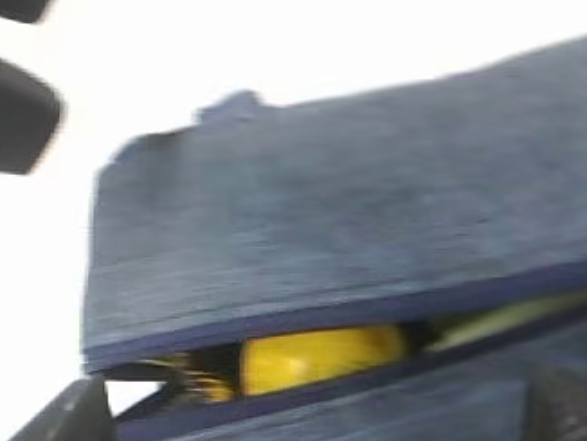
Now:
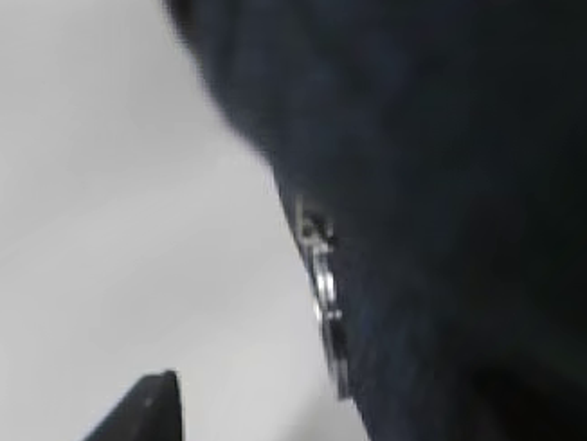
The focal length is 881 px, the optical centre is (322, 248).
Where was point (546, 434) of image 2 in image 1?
on the gripper
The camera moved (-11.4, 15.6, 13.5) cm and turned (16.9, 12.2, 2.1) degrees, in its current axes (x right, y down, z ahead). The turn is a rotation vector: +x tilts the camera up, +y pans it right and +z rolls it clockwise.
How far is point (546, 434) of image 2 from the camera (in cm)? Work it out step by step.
In image 1: it moves with the camera, so can't triangulate
Depth by eye ≈ 9.8 cm
